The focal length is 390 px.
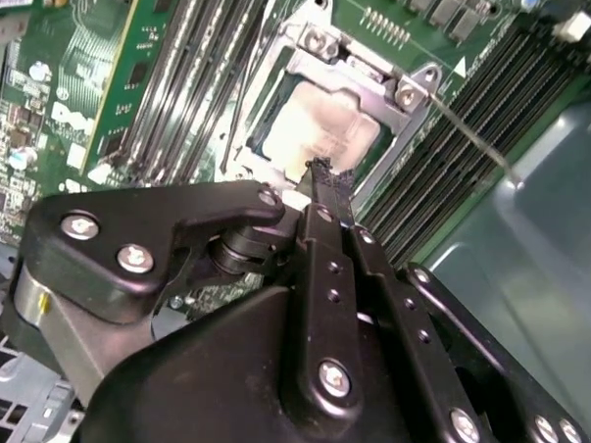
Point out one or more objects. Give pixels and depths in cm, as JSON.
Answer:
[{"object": "thin metal locking lever", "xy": [467, 132], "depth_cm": 18.0}, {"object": "cpu", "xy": [316, 130], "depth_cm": 17.3}]

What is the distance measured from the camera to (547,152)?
7.12 inches

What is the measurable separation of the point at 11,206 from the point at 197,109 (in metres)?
0.119

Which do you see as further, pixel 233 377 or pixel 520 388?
pixel 520 388

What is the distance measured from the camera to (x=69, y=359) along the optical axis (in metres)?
0.067

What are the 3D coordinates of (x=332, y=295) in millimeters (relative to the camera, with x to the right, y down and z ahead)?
(8, 16, 84)

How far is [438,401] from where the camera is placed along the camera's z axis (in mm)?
68

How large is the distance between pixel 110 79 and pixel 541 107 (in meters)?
0.178

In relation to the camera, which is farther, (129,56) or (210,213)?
(129,56)

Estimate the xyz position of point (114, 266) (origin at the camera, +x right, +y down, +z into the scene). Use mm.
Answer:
(-31, 8, 66)

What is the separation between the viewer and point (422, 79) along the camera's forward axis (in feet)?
0.549

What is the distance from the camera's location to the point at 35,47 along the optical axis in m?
0.161

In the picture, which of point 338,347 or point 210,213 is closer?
point 338,347

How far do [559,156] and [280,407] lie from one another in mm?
175

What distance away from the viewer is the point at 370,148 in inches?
7.05

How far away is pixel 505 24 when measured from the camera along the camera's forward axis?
0.157m

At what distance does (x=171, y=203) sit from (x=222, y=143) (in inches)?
3.88

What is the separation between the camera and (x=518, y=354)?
0.148 m
